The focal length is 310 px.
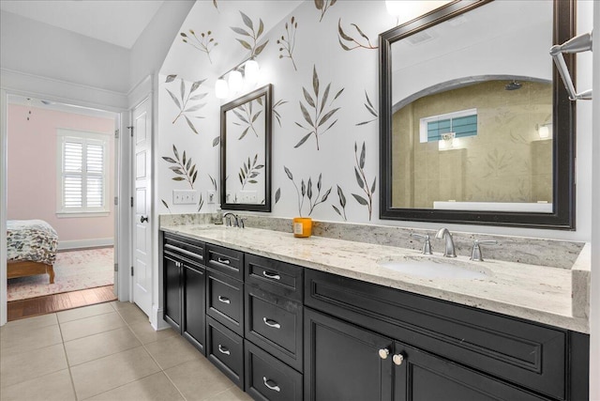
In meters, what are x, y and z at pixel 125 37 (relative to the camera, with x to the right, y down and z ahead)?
(-1.77, -1.65, 3.11)

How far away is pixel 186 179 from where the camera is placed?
2834mm

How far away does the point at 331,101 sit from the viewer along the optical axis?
197cm

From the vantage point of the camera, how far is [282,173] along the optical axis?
2352 mm

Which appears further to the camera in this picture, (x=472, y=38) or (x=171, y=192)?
(x=171, y=192)

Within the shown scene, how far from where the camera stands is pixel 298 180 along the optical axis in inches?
87.1

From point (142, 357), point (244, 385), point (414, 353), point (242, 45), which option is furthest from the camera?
point (242, 45)

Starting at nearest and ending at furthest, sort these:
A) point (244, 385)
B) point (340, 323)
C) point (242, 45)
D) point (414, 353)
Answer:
point (414, 353)
point (340, 323)
point (244, 385)
point (242, 45)

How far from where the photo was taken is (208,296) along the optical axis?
2.00 meters

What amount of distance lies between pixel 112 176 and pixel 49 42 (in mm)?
4235

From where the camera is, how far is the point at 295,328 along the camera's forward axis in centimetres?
136

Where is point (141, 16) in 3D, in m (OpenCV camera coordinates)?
(-1.46, -1.69, 2.82)

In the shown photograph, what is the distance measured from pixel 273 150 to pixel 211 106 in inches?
38.7

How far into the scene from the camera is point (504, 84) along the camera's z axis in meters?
1.28

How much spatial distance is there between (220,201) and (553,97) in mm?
2547

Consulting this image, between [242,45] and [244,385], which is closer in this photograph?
[244,385]

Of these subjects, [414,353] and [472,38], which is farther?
[472,38]

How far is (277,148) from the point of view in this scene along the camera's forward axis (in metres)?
2.39

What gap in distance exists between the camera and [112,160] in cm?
658

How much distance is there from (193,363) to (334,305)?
1.40 meters

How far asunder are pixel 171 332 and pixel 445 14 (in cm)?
288

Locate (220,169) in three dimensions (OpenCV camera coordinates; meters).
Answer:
(-0.77, -0.30, 2.98)

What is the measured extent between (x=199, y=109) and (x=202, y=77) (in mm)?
295
